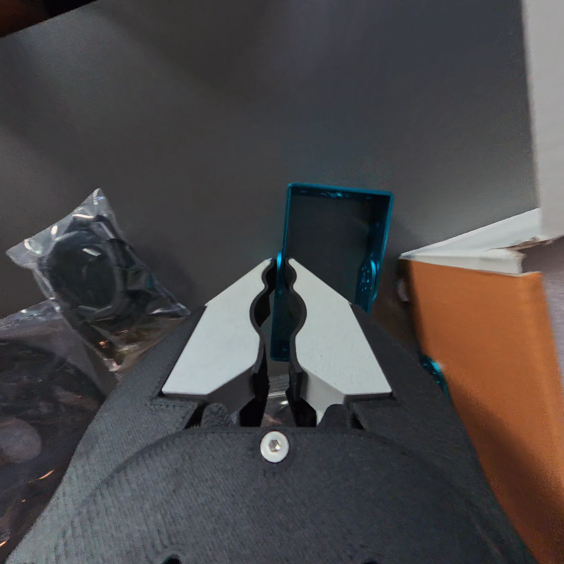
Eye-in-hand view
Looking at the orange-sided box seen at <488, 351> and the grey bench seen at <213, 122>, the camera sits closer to the orange-sided box.
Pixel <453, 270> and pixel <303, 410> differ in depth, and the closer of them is pixel <453, 270>.
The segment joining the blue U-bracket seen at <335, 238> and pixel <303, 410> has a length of 117mm.
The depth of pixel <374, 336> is 81mm.
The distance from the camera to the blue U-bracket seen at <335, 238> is 151mm.
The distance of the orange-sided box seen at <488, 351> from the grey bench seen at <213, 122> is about 180mm.
